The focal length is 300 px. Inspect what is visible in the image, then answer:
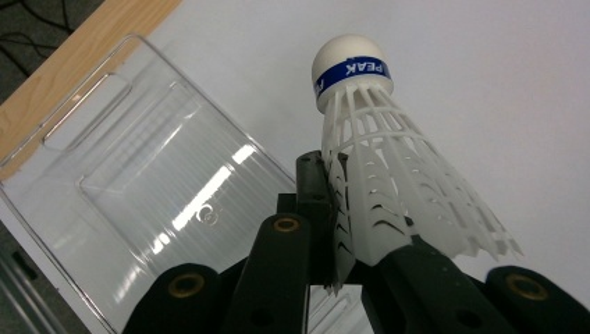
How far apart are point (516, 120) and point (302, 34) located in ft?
0.692

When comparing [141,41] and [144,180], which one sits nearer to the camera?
[144,180]

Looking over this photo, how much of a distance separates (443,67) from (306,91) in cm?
12.8

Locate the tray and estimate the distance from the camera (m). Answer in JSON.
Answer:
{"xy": [127, 188], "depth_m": 0.290}

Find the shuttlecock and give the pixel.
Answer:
[390, 183]

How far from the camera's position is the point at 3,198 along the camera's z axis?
299mm

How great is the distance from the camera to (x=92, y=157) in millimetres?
298

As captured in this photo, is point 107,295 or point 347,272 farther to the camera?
point 107,295

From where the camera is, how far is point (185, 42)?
30.6 cm

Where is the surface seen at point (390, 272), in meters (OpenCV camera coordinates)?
(0.020, 0.022, 0.062)

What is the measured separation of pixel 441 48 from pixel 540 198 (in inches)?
6.20

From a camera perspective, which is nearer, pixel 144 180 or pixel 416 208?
pixel 416 208

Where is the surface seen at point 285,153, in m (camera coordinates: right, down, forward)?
(-0.008, -0.012, 0.279)

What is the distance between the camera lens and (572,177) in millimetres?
254

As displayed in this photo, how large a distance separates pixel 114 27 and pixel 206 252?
0.898 ft

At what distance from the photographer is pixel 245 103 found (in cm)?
29.0

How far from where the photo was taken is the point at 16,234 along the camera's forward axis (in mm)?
295

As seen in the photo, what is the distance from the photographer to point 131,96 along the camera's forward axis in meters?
0.304

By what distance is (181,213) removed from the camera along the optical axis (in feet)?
0.922
